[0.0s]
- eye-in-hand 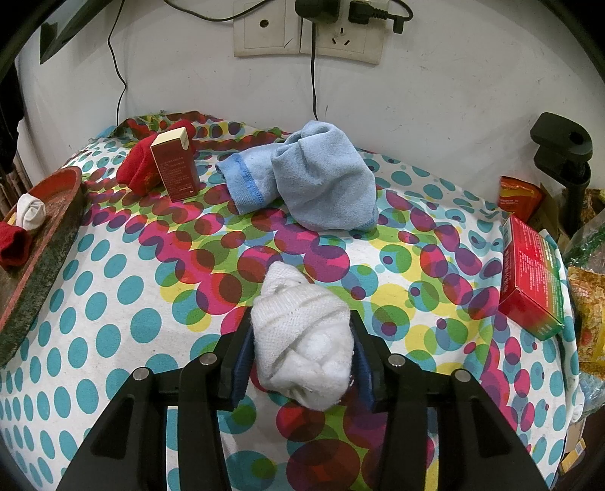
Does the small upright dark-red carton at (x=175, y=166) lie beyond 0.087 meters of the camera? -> Yes.
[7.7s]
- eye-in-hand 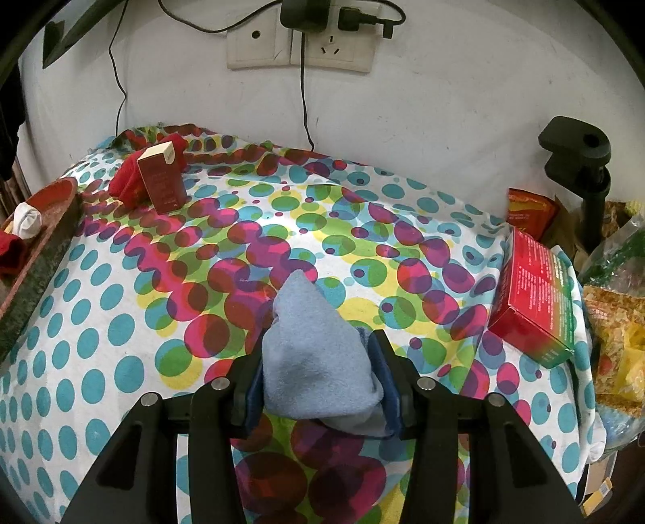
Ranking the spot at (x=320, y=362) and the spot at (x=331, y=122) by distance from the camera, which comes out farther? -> The spot at (x=331, y=122).
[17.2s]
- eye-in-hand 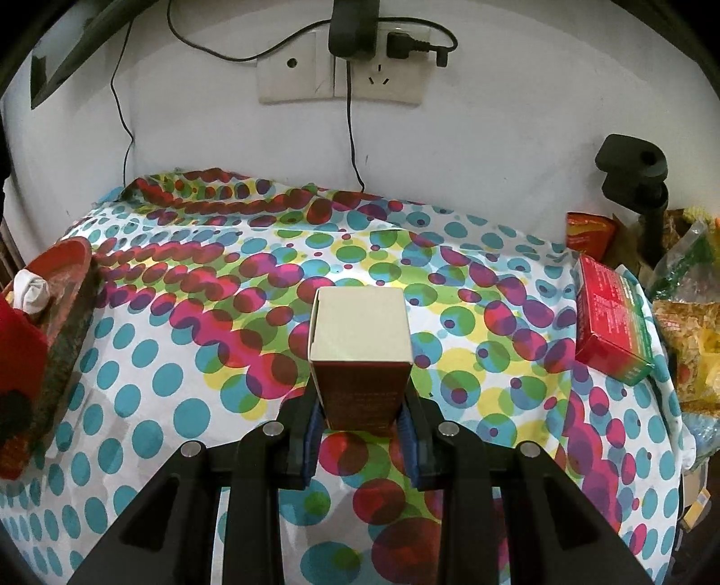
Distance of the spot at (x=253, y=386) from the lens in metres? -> ~0.14 meters.
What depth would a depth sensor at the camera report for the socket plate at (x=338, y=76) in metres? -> ~0.19 meters.
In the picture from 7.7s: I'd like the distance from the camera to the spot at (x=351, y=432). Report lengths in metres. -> ~0.10 meters.
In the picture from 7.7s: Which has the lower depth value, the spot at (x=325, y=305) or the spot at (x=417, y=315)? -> The spot at (x=325, y=305).
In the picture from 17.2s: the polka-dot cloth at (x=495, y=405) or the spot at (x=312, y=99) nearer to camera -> The polka-dot cloth at (x=495, y=405).
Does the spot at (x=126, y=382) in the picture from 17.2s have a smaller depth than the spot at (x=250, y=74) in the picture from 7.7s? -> Yes.
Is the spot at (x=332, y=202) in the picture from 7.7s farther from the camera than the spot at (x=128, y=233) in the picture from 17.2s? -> No.
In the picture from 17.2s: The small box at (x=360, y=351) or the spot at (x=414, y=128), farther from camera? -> The spot at (x=414, y=128).
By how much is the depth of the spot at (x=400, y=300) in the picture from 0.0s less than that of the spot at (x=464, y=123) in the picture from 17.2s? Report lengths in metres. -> 0.07 meters.
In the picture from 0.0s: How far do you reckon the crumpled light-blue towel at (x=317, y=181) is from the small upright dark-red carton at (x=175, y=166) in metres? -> ~0.12 meters.
